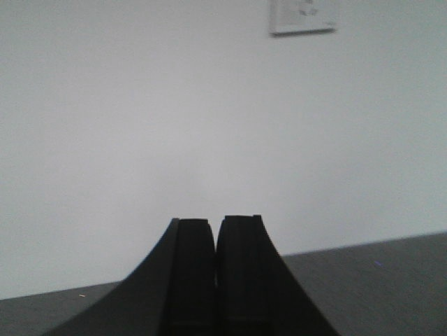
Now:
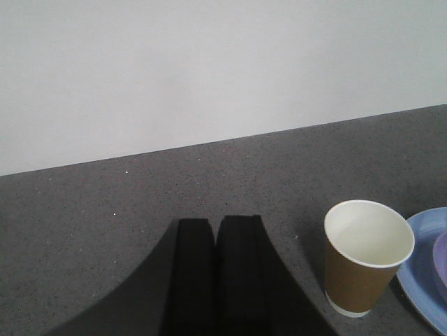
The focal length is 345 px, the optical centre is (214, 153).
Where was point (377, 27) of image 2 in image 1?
[385, 144]
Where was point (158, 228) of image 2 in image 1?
out of view
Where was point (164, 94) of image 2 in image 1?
[140, 212]
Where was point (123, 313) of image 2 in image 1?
on the gripper
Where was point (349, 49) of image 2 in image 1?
[356, 166]
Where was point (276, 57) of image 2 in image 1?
[273, 172]
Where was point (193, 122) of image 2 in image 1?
hidden
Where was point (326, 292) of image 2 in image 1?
out of view
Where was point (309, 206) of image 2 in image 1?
out of view
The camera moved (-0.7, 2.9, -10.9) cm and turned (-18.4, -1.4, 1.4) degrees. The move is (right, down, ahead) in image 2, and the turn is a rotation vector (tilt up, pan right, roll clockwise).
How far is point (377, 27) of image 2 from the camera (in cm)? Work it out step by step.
Match in image 1: (385, 144)
Lens distortion: small
Corrected for the turn = (385, 144) rotated by (18.4, 1.4, -1.4) degrees = (406, 22)
Parallax in x = 406 - 377 = 29 px
Pixels from centre = 406 - 214 = 192 px
Depth = (focal length * move right - pixels from centre * move ahead) / parallax = (345 * (-0.7) - 192 * (-10.9)) / 29 = (-241.5 - (-2092.8)) / 29 = 1851.3 / 29 = 63.8 cm
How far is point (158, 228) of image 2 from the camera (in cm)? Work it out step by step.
Match in image 1: out of view, so can't triangulate
Depth by eye ~ 56.4 cm
